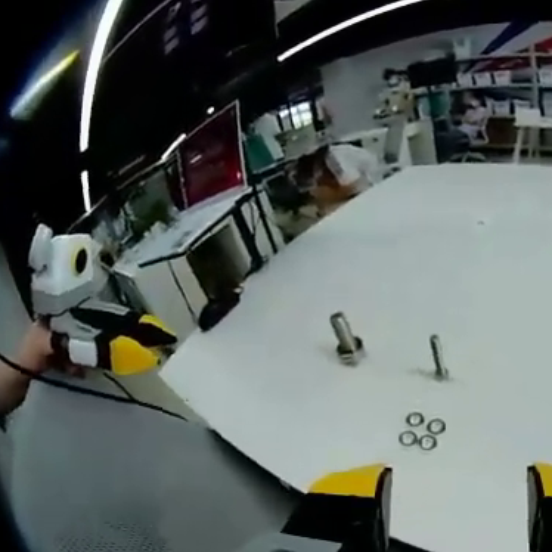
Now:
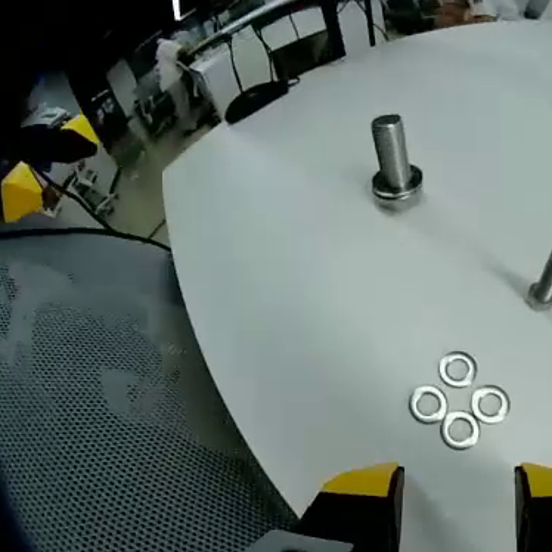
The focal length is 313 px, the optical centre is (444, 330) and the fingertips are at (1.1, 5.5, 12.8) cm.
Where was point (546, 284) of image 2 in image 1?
[440, 368]
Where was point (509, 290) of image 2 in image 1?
[424, 377]
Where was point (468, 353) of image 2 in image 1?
[417, 411]
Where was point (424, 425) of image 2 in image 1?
[408, 446]
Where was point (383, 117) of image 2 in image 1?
[334, 314]
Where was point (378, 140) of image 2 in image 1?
[336, 328]
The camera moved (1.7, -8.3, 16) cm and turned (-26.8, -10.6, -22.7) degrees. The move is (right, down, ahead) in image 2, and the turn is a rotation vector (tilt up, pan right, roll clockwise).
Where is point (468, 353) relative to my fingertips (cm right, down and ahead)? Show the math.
Same point in image 1: (417, 411)
Lens distortion: small
Corrected for the turn = (417, 411) rotated by (26.8, 10.6, 22.7) degrees = (475, 260)
Disparity in y = 260 - 353 = -93 px
Pixels from centre = 260 - 330 = -70 px
Depth = (focal length * move down - pixels from centre * move ahead) / disparity = (313 * (-8.3) - (-70) * 16) / (-93) = (-2597.9 - (-1120)) / (-93) = -1477.9 / (-93) = 15.9 cm
Right of the camera = (x - centre x) * depth / focal length = (468 - 444) * 15.9 / 313 = 1.2 cm
Down from the camera = (y - centre y) * depth / focal length = (353 - 330) * 15.9 / 313 = 1.2 cm
From the fingertips = (right, down, depth) - fingertips = (1.2, 1.2, 15.9) - (1.1, 5.5, 12.8) = (0.1, -4.3, 3.1) cm
Between the fingers? no
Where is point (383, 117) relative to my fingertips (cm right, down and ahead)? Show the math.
Same point in image 1: (334, 314)
Lens distortion: too large to triangulate
Depth by eye: about 14.9 cm
Right of the camera: about -3.6 cm
Down from the camera: about -12.5 cm
From the fingertips = (right, down, depth) - fingertips = (-3.6, -12.5, 14.9) - (1.1, 5.5, 12.8) = (-4.7, -18.0, 2.1) cm
Between the fingers? no
